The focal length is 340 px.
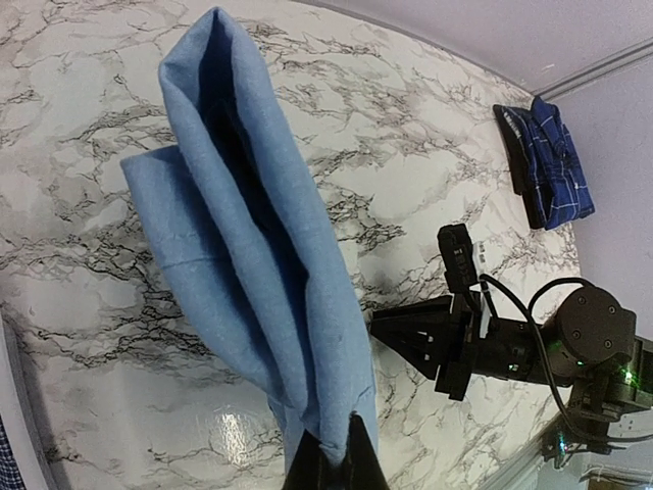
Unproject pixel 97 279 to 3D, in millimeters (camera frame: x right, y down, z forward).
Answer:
(-185, 21, 226)

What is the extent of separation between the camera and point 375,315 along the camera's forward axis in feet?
1.082

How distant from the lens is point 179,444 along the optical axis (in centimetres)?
23.4

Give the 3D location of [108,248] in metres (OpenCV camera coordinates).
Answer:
(-0.178, -0.003, 0.234)

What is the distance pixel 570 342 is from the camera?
19.3 cm

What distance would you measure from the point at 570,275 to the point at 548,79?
47.1 centimetres

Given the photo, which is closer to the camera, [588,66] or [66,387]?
[66,387]

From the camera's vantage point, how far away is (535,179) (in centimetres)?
51.1

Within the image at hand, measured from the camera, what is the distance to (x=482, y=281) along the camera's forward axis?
0.874 feet

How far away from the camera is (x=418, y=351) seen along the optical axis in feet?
1.014

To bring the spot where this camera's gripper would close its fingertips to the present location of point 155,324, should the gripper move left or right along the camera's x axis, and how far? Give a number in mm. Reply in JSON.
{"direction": "left", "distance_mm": 142}

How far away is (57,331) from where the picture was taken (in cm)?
20.3

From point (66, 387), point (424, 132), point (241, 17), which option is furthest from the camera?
point (424, 132)

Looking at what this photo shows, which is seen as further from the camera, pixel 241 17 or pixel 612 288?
pixel 612 288

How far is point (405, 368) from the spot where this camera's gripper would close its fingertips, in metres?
0.288

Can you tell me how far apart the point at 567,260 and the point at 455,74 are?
1.489ft

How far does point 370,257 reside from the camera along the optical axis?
358 mm

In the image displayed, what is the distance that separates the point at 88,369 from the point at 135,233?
0.116m

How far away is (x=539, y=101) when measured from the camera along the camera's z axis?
52.2 cm

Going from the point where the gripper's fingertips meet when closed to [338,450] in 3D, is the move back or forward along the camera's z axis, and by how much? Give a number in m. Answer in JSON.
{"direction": "back", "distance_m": 0.020}

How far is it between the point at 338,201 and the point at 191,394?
0.230 metres

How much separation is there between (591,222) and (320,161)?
2.368 feet

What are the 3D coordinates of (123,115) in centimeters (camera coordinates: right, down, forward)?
(-18.6, -12.1, 25.1)

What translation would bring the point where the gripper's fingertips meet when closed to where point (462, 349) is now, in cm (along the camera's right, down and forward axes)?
(10.7, 2.8, 17.2)

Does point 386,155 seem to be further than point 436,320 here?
Yes

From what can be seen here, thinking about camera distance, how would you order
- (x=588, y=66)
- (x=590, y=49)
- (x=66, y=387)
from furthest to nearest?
(x=588, y=66) → (x=590, y=49) → (x=66, y=387)

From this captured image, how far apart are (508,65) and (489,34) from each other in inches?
5.52
